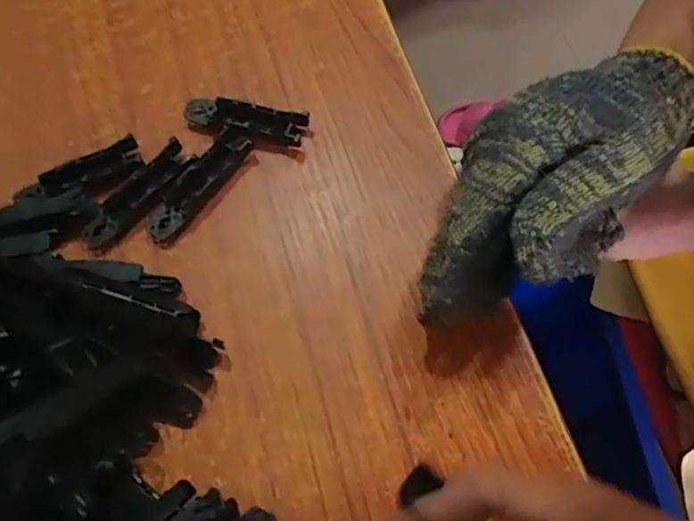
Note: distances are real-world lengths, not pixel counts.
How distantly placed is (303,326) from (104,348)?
0.084 meters

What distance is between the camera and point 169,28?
333mm

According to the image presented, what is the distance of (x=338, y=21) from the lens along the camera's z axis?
32.5 cm

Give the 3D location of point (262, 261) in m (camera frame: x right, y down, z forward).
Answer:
(-0.040, 0.001, 0.269)

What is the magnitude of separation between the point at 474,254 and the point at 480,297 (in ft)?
0.054

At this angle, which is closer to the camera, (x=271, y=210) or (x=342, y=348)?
(x=342, y=348)

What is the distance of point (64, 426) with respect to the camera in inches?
8.06

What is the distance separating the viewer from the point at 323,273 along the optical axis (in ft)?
0.876

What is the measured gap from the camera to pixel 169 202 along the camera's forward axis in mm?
277

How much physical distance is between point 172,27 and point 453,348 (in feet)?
0.803

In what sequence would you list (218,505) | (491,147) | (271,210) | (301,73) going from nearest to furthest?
(218,505) < (491,147) < (271,210) < (301,73)

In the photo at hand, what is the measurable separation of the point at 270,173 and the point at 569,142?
0.142m

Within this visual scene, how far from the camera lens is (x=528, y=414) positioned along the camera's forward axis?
23.6 cm

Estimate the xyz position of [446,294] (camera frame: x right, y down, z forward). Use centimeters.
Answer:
(3.8, 1.3, 21.8)

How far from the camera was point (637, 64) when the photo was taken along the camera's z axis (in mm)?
238

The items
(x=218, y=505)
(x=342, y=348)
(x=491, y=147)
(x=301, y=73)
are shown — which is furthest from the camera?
(x=301, y=73)

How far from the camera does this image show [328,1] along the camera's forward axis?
33.1 cm

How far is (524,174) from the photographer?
0.715ft

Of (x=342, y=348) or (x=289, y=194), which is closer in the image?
(x=342, y=348)

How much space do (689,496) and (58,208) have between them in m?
0.521

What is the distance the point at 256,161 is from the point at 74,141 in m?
0.102

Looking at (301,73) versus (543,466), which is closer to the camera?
(543,466)

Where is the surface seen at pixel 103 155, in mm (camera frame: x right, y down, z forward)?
(-122, -53, 285)
